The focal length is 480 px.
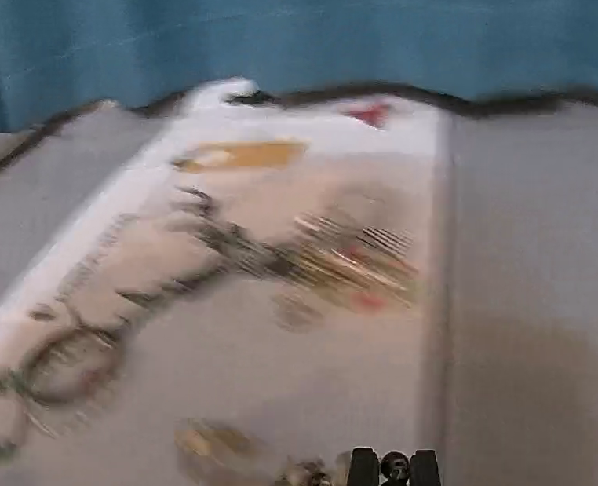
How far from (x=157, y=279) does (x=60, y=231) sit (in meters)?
0.161

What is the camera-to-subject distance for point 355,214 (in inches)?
12.80

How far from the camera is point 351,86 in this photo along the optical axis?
566mm

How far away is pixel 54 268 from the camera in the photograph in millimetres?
346

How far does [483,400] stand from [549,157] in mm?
263

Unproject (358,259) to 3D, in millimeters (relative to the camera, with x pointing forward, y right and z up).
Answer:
(282, 35, -10)

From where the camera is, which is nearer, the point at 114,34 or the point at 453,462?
the point at 453,462

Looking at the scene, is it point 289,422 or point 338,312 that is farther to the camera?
point 338,312

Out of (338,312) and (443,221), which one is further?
(443,221)

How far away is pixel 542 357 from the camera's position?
0.652 ft

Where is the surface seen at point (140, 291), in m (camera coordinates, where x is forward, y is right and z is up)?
(0.295, -0.101, -0.027)

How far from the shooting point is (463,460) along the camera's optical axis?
0.165 metres

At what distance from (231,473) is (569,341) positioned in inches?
6.62

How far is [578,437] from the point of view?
0.526 feet

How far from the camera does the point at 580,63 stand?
0.403m

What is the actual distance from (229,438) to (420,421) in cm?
8.2

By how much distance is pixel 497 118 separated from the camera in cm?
44.4

